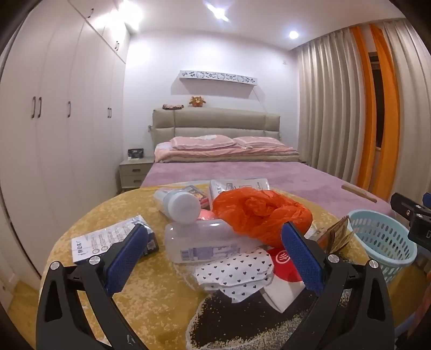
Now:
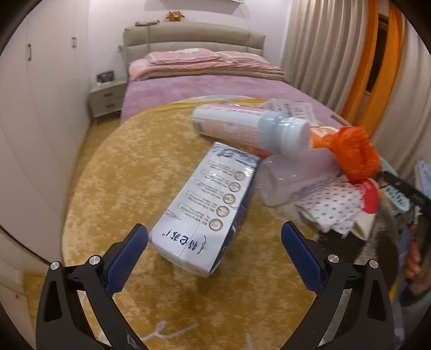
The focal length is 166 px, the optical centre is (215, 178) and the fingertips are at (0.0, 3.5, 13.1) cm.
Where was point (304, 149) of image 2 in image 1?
[189, 216]
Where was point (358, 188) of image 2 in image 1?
[271, 254]
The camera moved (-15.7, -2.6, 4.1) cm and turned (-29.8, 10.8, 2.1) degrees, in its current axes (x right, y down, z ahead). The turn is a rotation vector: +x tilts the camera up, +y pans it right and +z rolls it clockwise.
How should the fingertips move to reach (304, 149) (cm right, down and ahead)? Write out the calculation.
Same point in image 1: (189, 216)
Lens distortion: too large to triangulate
Estimated depth ≈ 14.2 cm
Right of the camera ≈ 8.6 cm
Down from the camera ≈ -2.8 cm
From the fingertips = (right, down, depth) - fingertips = (8.6, -2.8, 14.2) - (0.0, 3.5, 13.1) = (8.6, -6.3, 1.1) cm
Between the fingers? no
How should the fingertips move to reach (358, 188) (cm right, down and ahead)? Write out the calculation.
Same point in image 1: (271, 254)
Lens distortion: too large to triangulate
Estimated depth ≈ 15.8 cm
Right of the camera ≈ 18.8 cm
Down from the camera ≈ 1.3 cm
From the fingertips = (right, down, depth) - fingertips = (18.8, 1.3, 15.8) - (0.0, 3.5, 13.1) = (18.8, -2.2, 2.7) cm
Between the fingers? no
